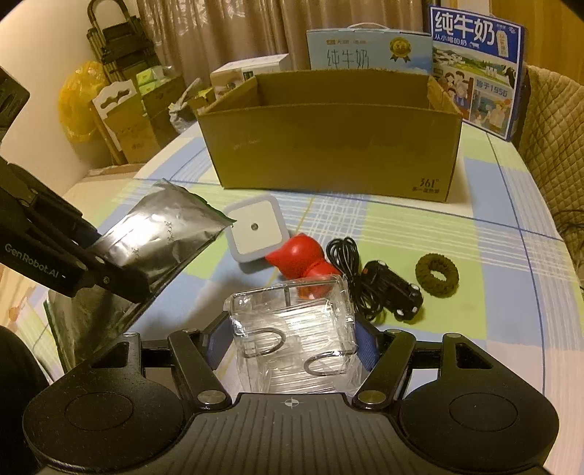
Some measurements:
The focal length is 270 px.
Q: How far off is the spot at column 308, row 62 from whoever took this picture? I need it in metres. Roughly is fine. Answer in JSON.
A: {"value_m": 1.27}
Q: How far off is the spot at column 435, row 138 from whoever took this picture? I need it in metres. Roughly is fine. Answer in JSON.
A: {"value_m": 0.26}
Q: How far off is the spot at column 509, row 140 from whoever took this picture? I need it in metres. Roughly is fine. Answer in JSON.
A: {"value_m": 0.42}
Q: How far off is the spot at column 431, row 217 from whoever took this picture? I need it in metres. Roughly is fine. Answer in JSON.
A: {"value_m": 0.31}
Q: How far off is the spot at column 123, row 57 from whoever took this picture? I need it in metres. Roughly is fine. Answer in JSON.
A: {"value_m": 1.22}
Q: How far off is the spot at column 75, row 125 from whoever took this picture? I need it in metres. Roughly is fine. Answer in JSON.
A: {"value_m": 1.06}
